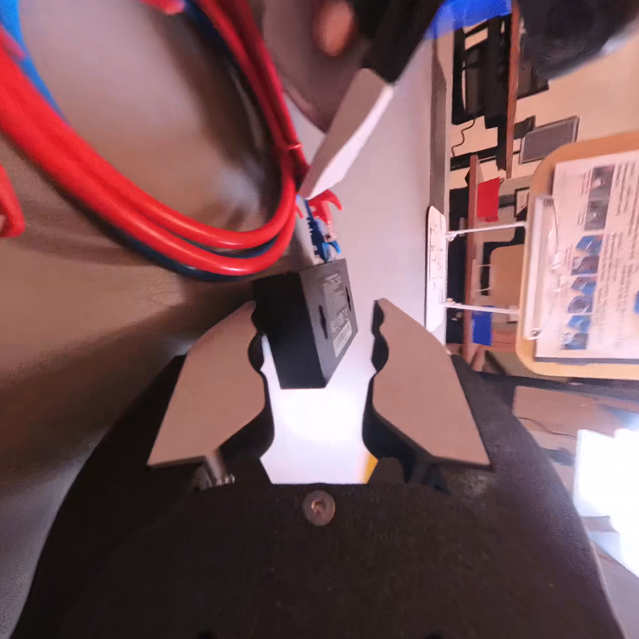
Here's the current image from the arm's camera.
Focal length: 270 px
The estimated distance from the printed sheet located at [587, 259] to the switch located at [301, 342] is 48.9 centimetres.
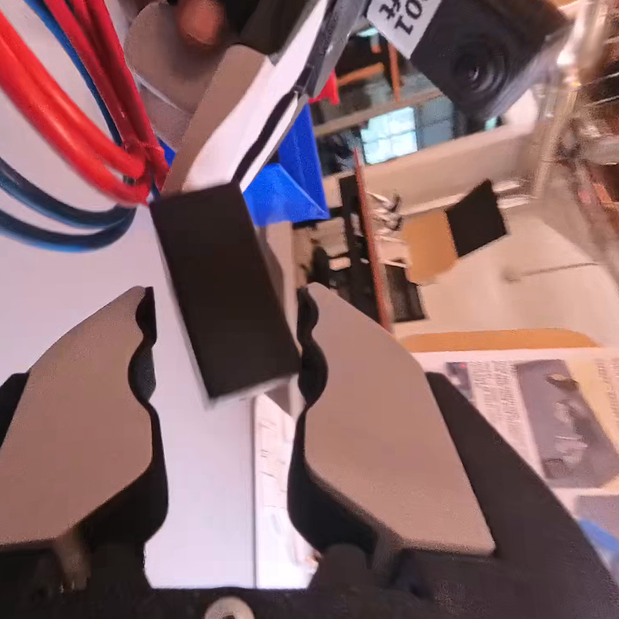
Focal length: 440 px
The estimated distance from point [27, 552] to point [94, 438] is 2.1 centimetres.
